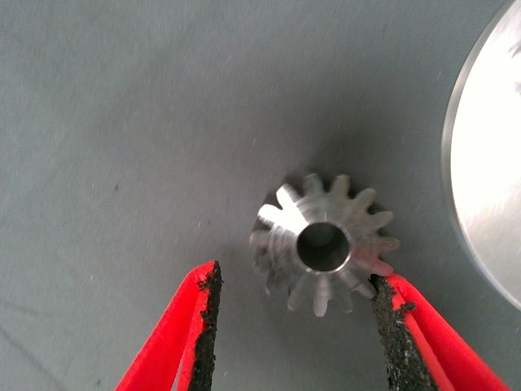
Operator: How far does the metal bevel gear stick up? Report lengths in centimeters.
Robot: It stands 2.2 centimetres high.
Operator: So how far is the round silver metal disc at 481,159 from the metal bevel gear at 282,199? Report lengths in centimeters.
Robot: That's roughly 6.5 centimetres.
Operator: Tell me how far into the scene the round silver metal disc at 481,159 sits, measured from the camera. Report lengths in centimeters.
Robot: I'd estimate 9.9 centimetres.
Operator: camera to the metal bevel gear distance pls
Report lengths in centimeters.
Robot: The metal bevel gear sits about 10.8 centimetres away.
